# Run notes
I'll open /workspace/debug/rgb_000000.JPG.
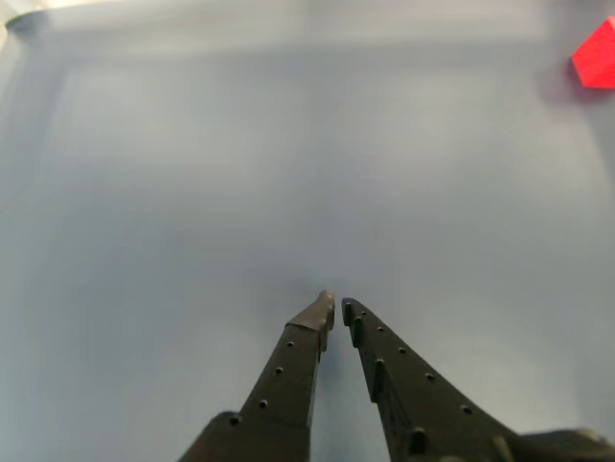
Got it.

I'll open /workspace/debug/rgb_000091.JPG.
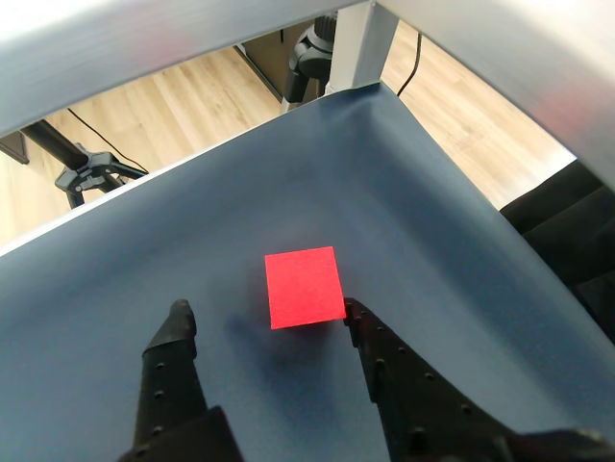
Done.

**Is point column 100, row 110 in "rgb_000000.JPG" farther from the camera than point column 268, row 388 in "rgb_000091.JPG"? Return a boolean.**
true

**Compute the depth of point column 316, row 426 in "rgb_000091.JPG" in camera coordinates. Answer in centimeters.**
12.8

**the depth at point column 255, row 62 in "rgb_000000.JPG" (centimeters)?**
17.4

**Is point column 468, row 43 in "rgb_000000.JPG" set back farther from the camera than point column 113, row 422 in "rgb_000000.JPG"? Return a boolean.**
true

